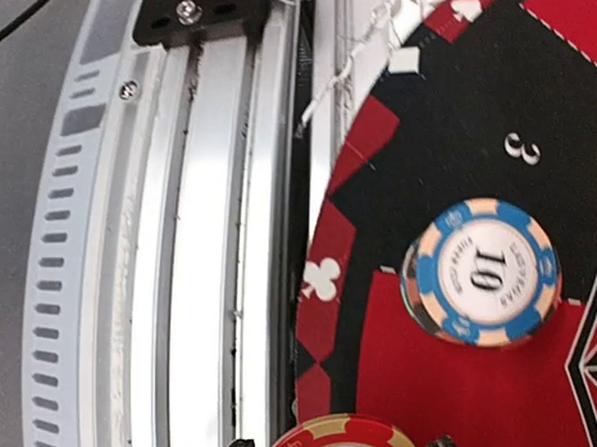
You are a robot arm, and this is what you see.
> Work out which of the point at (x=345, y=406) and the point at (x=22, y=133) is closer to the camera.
the point at (x=345, y=406)
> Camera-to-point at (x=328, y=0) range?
18.6 centimetres
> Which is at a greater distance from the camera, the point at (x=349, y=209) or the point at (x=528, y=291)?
the point at (x=349, y=209)
